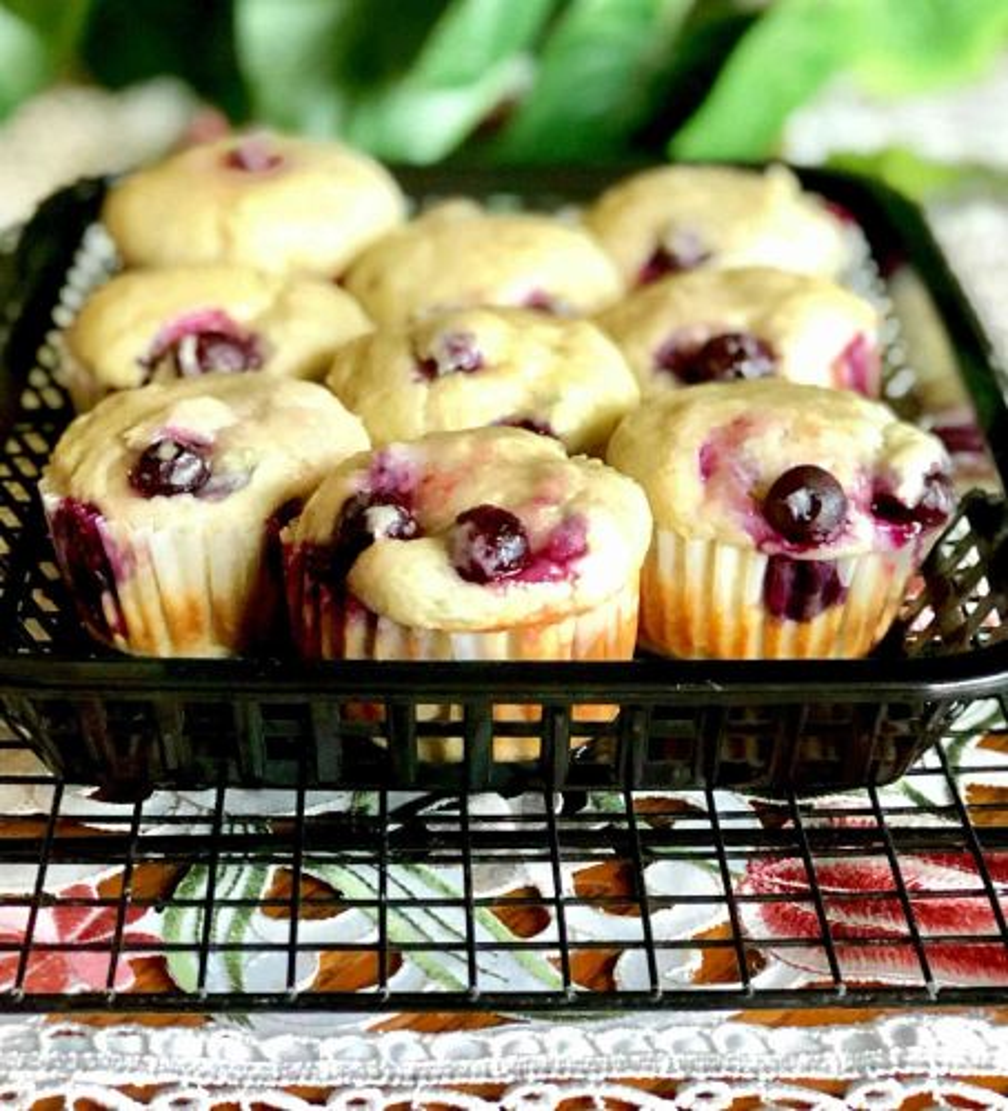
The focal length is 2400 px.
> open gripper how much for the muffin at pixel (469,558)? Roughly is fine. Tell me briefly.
3 in
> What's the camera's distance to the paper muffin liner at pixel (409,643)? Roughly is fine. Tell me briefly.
18 in, roughly.
